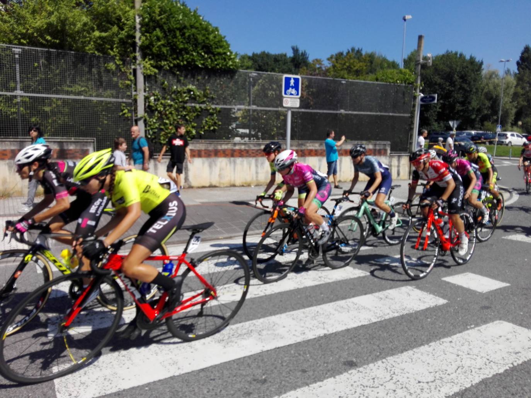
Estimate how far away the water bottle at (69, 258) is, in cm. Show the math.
Endpoints: (61, 250), (77, 266)
Physical size ≈ 21.3 cm
Size in the image = √((77 − 61)² + (266 − 250)²) = 23 px
Focal length ≈ 470 px
Distance = focal length × physical size ÷ size in the image = 470 × 21.3 ÷ 23 = 435.3 cm
